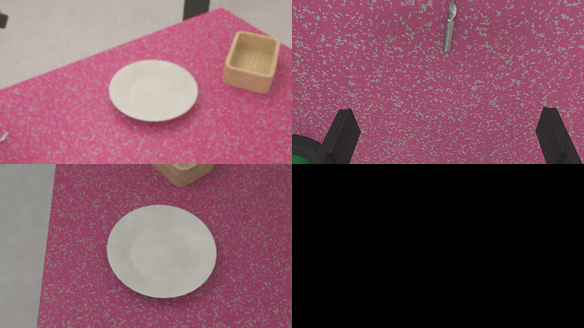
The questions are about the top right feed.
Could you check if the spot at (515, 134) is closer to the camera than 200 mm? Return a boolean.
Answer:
false
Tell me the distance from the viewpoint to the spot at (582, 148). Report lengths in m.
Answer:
0.34 m
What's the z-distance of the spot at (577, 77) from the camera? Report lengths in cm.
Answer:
26 cm
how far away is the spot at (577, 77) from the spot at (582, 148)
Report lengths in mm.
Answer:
142 mm
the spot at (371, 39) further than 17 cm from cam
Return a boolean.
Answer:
true
